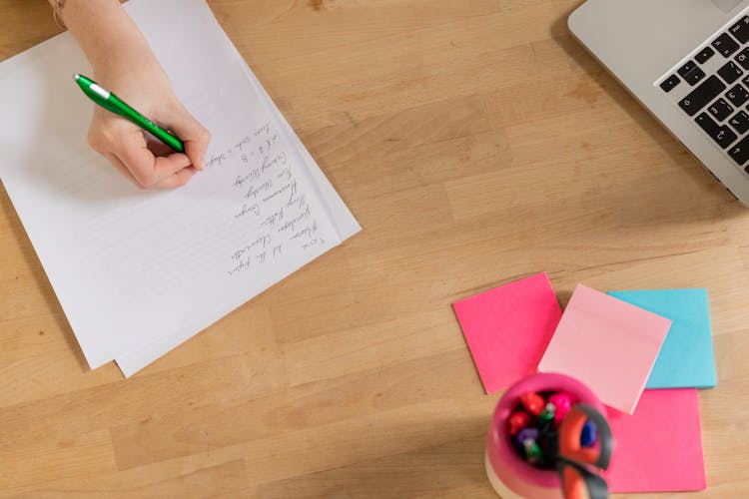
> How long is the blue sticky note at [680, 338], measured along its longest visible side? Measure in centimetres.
7.9
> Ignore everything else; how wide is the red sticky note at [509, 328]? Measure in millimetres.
78
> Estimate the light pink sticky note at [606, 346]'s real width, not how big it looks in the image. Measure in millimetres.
79
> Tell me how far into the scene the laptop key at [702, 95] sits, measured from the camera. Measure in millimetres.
898
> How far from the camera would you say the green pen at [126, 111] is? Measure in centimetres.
85.7
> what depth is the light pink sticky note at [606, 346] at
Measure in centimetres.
87.5
